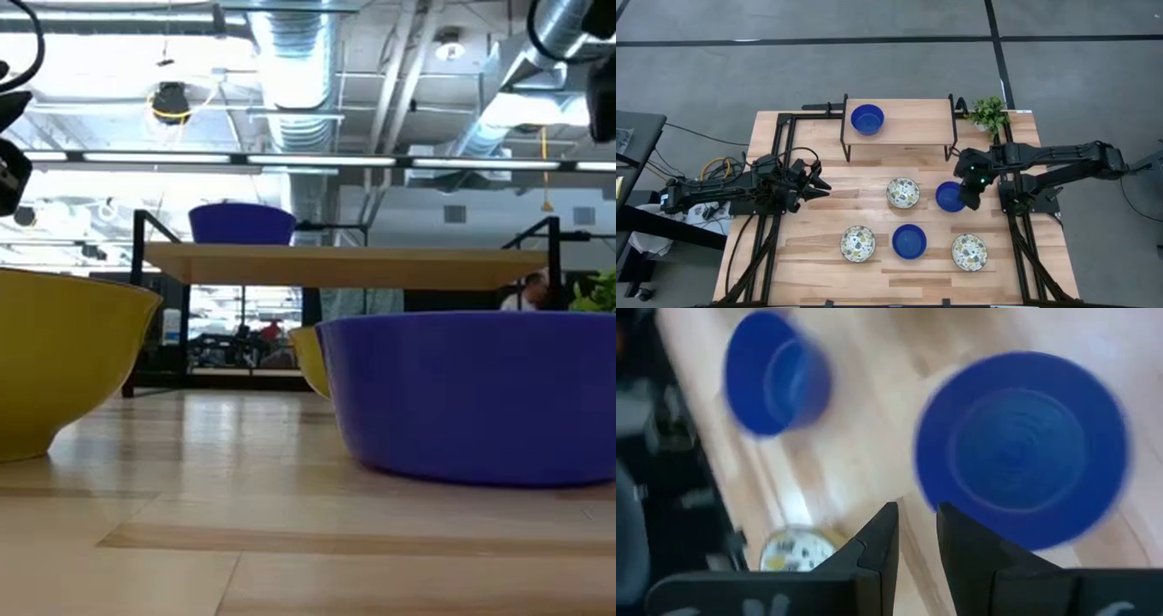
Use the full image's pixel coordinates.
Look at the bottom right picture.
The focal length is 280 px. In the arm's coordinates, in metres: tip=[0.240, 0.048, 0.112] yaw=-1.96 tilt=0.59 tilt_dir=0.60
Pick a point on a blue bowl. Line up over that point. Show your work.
Blue bowl: pixel (1023, 445)
Where the gripper would land: (979, 481)
Error right in the image ≈ 0.030 m
Error up in the image ≈ 0.029 m
Image right, in the arm's axes = (cos(yaw), sin(yaw)) = (cos(-1.96), sin(-1.96)) = (-0.379, -0.925)
Image up, in the arm's axes = (-sin(yaw), cos(yaw)) = (0.925, -0.379)
Move = error right · image right + error up · image up = 0.030 · (-0.379, -0.925) + 0.029 · (0.925, -0.379) = (0.015, -0.039) m
Target = tip + move = (0.240, 0.048) + (0.015, -0.039) = (0.255, 0.009) m
Length of the move = √(0.015² + (-0.039)²) = 0.042 m
Lined up before moving (within 0.02 m)? 0.042 ≥ 0.02, so no
